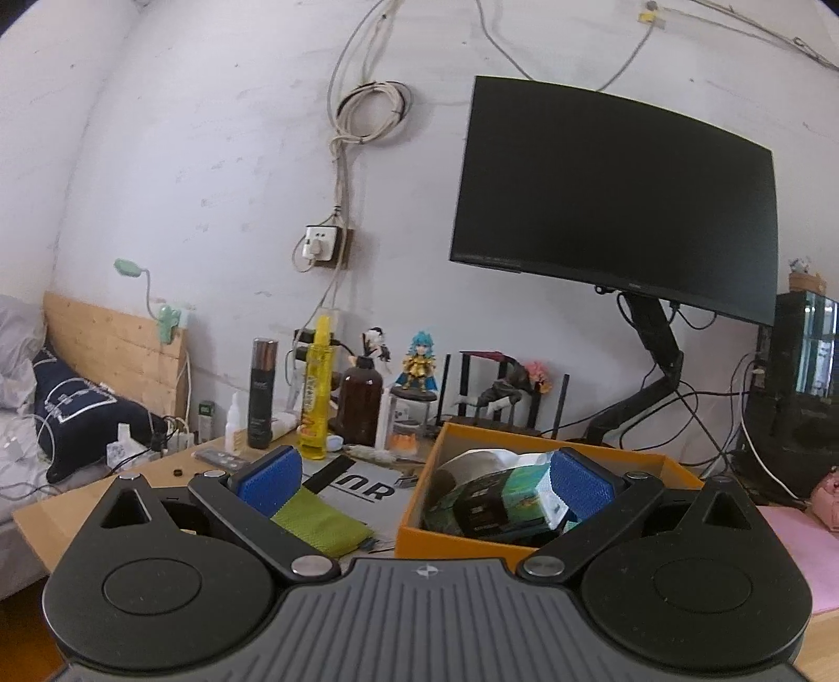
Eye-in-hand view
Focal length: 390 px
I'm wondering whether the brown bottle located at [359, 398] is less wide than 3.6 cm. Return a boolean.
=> False
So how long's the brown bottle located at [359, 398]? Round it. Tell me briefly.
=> Probably 15 cm.
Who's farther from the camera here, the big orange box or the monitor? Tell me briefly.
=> Farther: the monitor
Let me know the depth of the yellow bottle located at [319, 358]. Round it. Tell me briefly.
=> Around 56 cm.
